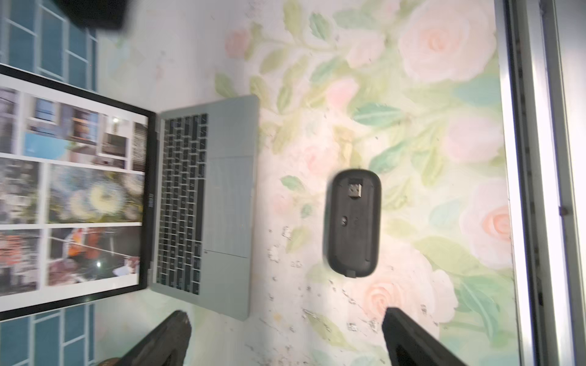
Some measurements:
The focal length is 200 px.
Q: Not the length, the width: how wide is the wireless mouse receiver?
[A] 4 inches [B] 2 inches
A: [B]
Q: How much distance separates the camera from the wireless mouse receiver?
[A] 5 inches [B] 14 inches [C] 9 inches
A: [C]
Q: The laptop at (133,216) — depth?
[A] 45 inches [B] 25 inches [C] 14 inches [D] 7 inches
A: [C]
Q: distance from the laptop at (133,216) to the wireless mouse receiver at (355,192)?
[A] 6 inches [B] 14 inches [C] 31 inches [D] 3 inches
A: [B]
